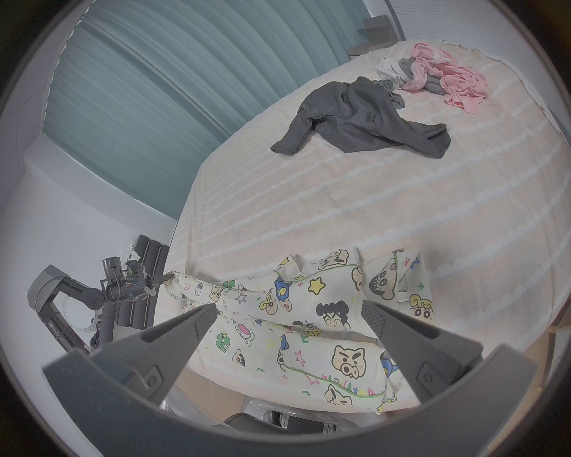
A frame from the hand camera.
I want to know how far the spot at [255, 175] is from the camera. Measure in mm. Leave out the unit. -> 538
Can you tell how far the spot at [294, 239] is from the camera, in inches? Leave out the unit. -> 12.5
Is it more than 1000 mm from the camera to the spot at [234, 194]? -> No.
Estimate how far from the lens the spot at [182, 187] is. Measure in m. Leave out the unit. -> 1.764
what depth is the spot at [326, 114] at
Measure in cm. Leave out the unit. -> 34.5
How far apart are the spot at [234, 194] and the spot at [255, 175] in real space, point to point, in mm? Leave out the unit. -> 113
